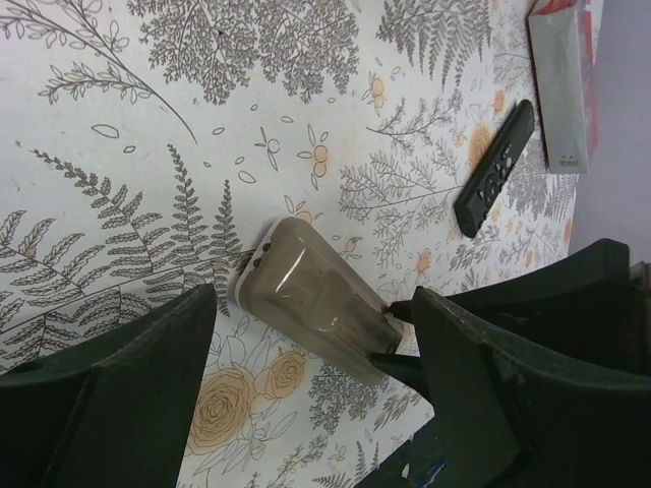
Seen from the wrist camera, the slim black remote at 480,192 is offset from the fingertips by 13 centimetres to the right.
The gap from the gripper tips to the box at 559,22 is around 37 centimetres.
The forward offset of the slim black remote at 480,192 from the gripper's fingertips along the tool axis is 16 centimetres.
